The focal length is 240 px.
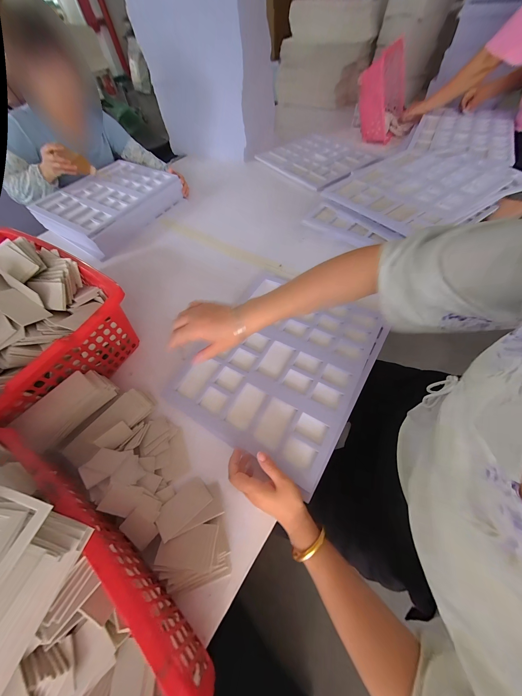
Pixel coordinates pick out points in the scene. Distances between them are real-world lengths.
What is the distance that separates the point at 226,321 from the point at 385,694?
446 millimetres

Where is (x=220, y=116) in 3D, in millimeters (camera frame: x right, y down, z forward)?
(-181, -1034, 1060)

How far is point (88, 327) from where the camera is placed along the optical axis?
0.430m

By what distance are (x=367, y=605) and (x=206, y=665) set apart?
0.679 ft

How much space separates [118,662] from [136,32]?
1767mm

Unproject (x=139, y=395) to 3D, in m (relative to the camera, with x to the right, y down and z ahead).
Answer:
(-0.254, 0.099, 0.494)

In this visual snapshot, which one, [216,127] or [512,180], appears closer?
[512,180]

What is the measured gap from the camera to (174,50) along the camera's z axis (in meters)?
0.952

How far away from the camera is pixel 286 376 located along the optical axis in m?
0.507

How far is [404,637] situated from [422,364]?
0.456m

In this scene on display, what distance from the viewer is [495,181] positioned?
68.3cm

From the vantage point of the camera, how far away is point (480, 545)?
19.3cm

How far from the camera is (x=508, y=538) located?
17.9 centimetres

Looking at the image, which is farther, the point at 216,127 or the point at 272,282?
the point at 216,127

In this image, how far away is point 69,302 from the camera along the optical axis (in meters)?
0.493

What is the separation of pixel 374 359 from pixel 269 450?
0.291 meters

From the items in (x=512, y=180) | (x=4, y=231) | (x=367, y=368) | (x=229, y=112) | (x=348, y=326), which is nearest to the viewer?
(x=367, y=368)

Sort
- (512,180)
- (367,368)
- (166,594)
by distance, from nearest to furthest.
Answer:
(166,594)
(367,368)
(512,180)

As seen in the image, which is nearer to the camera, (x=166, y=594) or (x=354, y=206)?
(x=166, y=594)

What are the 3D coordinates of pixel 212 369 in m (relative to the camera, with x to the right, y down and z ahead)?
(-0.109, 0.048, 0.536)

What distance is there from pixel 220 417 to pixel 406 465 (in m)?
0.328

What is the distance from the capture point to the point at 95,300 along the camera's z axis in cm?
52.3

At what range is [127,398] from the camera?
18.91 inches
